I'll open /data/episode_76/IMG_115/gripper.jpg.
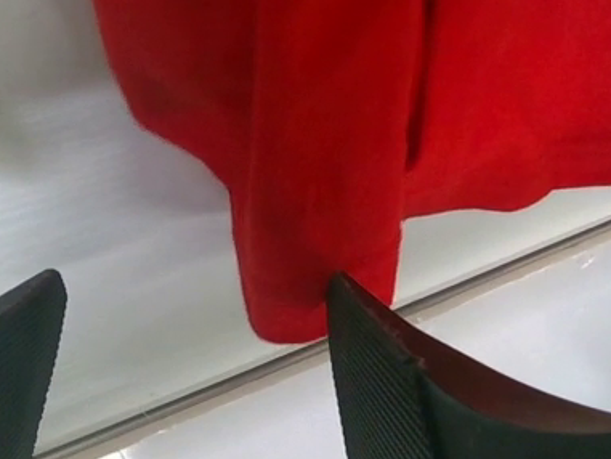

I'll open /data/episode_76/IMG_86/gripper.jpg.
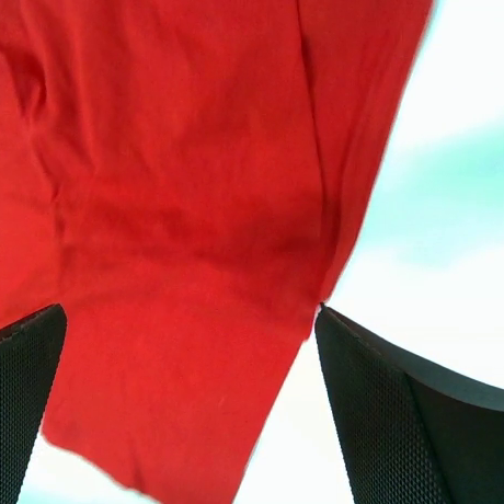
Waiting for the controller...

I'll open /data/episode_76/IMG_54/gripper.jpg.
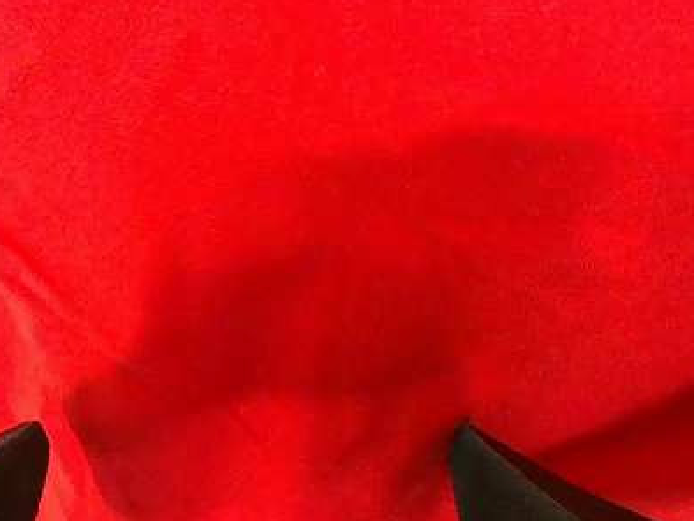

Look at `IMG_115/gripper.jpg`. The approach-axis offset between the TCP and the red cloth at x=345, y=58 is 0.03 m.
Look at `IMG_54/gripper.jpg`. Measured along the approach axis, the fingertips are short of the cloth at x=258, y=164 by 0.03 m.
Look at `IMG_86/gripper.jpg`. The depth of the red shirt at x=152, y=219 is 0.24 m.
